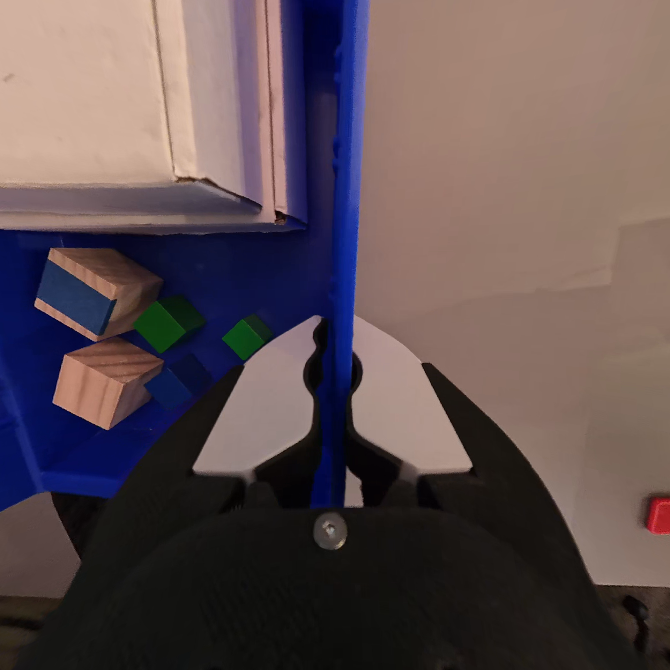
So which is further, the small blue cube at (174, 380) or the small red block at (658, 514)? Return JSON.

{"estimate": "small red block"}

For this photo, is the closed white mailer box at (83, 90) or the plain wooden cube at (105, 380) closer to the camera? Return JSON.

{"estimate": "closed white mailer box"}

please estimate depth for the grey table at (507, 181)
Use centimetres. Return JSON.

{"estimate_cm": 15.8}

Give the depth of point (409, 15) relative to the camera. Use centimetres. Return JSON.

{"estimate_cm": 14.1}

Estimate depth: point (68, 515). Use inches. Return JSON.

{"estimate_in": 9.4}

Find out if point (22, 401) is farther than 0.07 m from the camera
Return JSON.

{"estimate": true}

